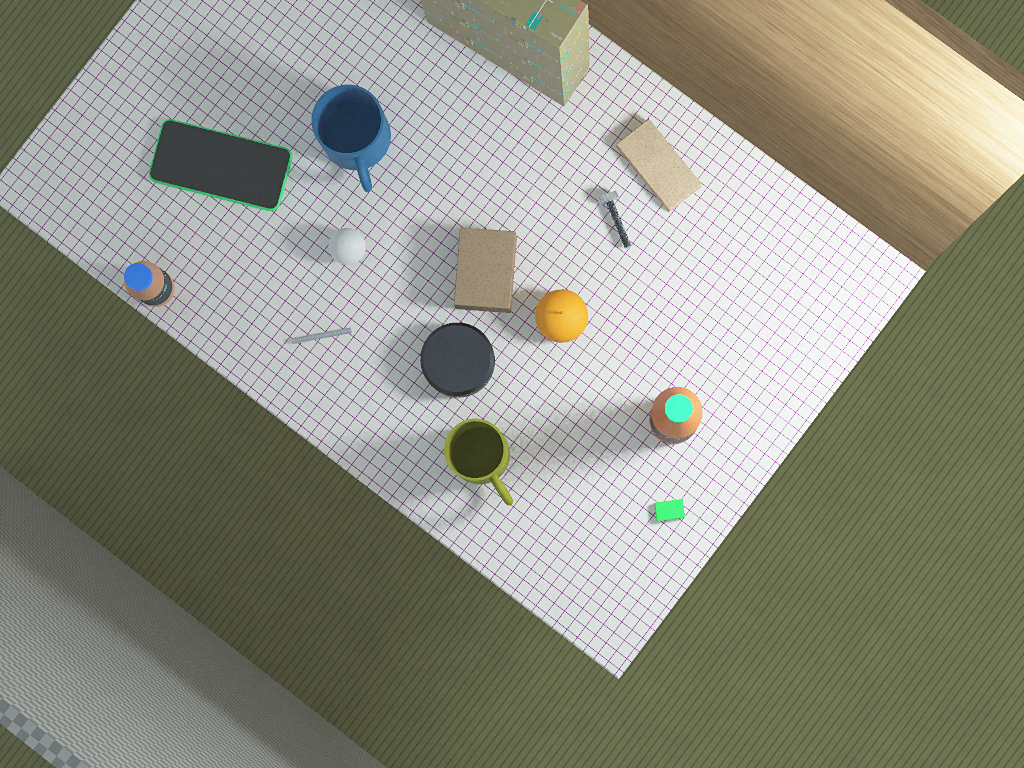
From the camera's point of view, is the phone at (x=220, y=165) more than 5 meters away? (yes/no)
No.
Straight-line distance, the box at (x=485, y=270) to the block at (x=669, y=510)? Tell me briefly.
Close to 0.35 meters.
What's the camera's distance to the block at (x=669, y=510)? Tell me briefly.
2.55 meters from the camera.
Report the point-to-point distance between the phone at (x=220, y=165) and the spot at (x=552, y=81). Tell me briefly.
Just about 0.41 meters.
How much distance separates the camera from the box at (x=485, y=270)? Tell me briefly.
Roughly 2.55 meters.
